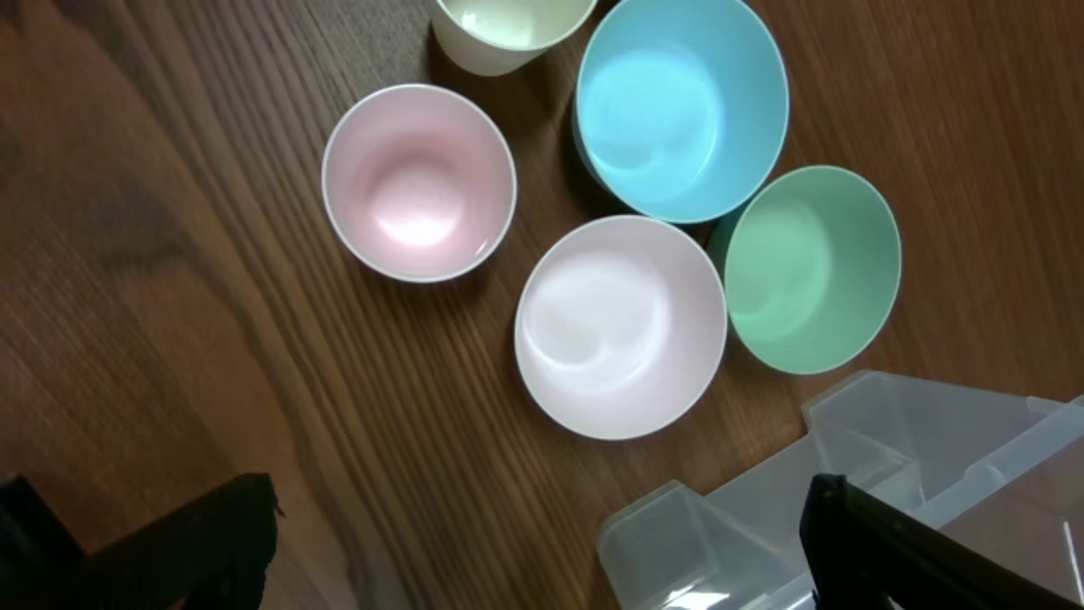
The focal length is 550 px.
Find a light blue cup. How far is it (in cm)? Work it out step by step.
Location: (683, 100)
Edges: (576, 111), (788, 111)
Apparent span = 788 - 576 = 212 px
Physical span: about 11.4 cm
Depth = focal length * physical span / apparent span = 550 * 11.4 / 212 = 29.6 cm
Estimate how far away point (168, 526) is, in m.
0.07
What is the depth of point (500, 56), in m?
0.24
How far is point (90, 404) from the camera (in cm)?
27.4
